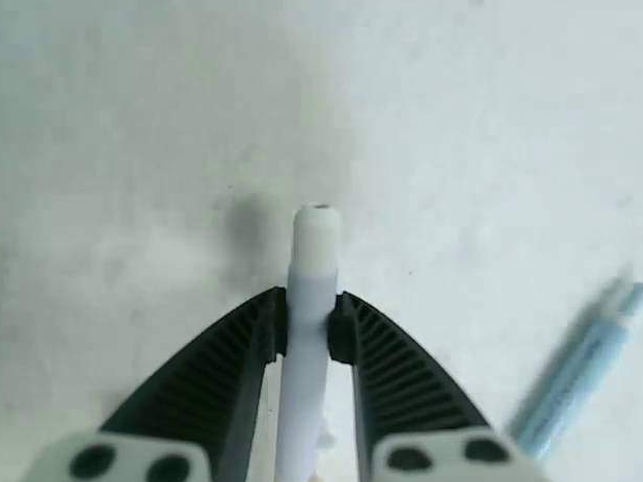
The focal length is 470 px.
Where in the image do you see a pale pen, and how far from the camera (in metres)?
(305, 377), 0.132 metres

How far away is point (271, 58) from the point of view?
0.131m

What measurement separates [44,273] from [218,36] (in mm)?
87

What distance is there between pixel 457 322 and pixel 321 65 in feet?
0.299

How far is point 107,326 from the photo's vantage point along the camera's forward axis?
149 millimetres

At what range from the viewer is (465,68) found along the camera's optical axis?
0.134 metres

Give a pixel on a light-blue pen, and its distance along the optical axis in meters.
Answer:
(578, 373), 0.160 meters

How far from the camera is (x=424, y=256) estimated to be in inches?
5.77

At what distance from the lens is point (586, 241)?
149mm

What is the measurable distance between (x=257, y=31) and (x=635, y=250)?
5.35 inches

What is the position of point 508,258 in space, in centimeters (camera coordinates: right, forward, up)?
(5.9, 14.8, -0.5)

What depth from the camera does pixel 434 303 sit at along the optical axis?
0.497ft

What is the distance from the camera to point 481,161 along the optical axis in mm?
141

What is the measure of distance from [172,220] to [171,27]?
0.053 metres

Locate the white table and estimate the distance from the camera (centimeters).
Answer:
(131, 139), 13.6 centimeters

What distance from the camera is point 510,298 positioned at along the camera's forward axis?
15.2 cm

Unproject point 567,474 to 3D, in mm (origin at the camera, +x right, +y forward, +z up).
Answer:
(91, 172, -86)
